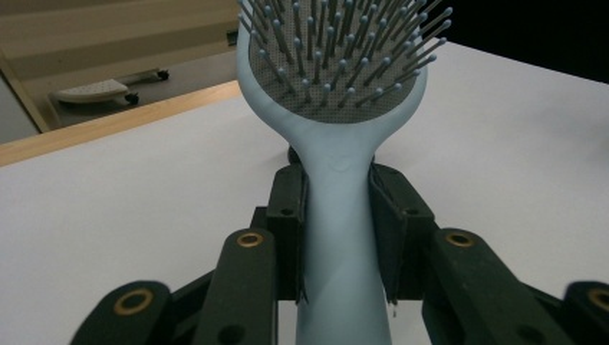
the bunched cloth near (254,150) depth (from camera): not found
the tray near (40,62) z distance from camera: not in frame
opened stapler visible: no
viewer distance to the surface at (549,75): 45.4 centimeters
the handle near (338,237) camera distance: 8.3 centimeters
